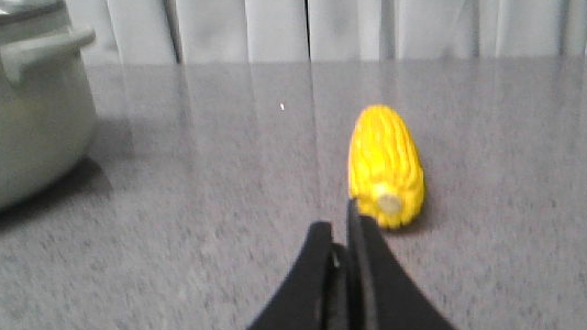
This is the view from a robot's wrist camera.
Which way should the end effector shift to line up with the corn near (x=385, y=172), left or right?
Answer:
Right
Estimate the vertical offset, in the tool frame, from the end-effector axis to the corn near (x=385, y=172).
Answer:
8.6 cm down
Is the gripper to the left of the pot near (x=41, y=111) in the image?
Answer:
No
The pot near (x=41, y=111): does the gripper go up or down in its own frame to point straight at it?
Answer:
Down
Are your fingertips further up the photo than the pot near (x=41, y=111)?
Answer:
No
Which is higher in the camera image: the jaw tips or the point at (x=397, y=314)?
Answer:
The jaw tips
